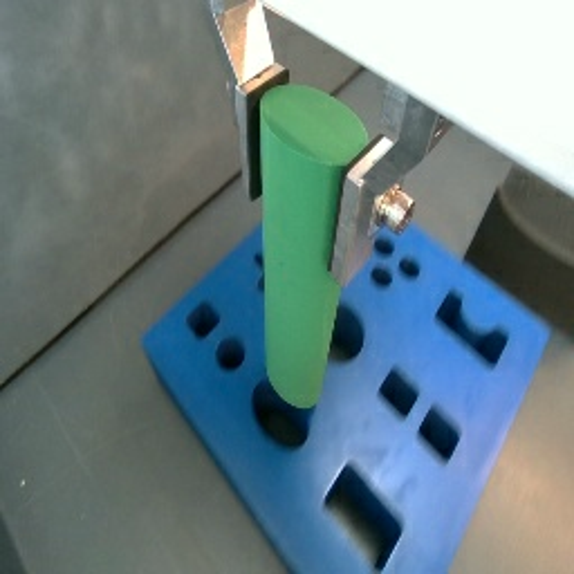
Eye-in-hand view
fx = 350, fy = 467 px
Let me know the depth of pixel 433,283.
29.4 centimetres
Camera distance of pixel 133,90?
35.3 centimetres
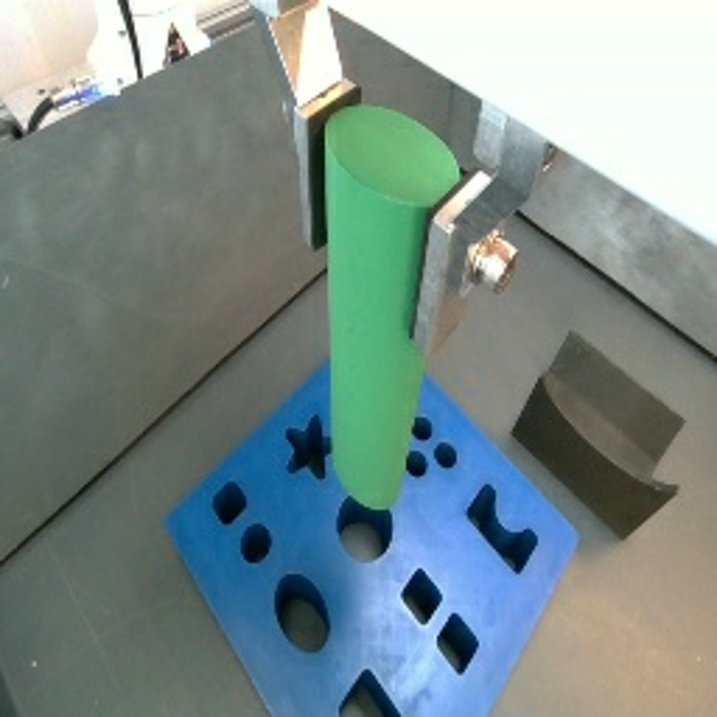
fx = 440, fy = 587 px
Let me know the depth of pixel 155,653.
33.0 centimetres
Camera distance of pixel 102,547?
36.4 centimetres
